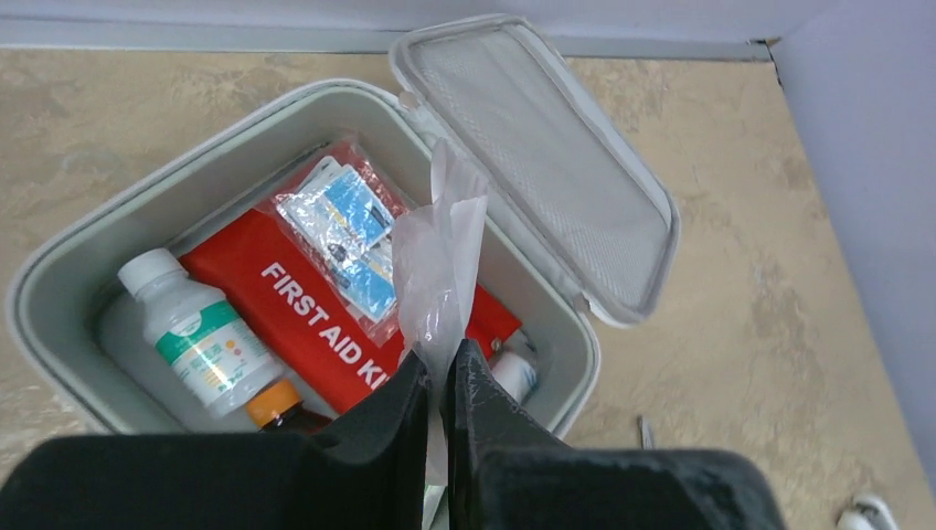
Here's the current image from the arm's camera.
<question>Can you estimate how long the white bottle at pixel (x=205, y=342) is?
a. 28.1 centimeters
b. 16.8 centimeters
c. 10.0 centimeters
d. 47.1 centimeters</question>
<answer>c. 10.0 centimeters</answer>
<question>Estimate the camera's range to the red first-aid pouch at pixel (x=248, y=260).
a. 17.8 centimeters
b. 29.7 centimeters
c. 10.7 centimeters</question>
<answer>b. 29.7 centimeters</answer>
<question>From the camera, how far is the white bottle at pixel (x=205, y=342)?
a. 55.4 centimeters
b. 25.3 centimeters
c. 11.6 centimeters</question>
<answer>b. 25.3 centimeters</answer>
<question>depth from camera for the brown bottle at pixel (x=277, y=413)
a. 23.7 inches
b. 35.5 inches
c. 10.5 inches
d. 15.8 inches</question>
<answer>c. 10.5 inches</answer>
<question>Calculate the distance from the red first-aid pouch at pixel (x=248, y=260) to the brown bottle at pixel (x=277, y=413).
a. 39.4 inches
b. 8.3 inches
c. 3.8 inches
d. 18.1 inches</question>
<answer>c. 3.8 inches</answer>
